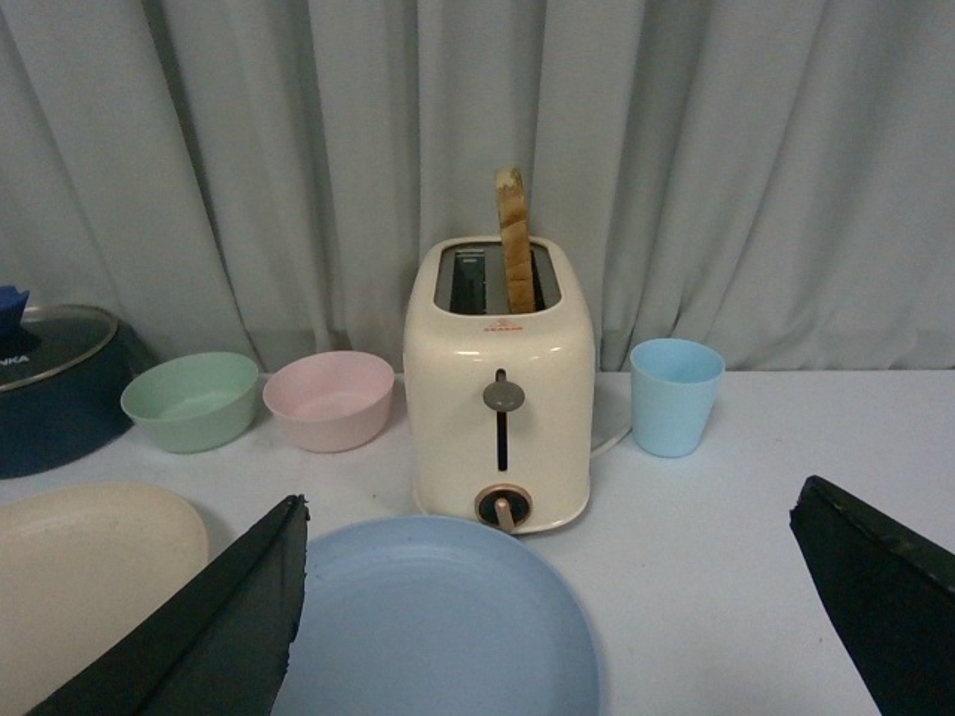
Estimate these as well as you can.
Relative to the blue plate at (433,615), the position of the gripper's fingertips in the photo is higher.
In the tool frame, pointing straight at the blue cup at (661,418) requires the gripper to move down.
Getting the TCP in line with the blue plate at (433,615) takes 3.7 centimeters to the left and 25.5 centimeters down.
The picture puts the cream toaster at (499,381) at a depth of 35.3 centimeters.
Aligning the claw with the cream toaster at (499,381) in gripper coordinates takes 0.4 centimeters to the right and 11.5 centimeters down.
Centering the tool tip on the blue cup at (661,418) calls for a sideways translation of 14.2 centimeters to the right.
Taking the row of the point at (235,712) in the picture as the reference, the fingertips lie above it.
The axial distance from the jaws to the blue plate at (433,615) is 16.9 centimeters.
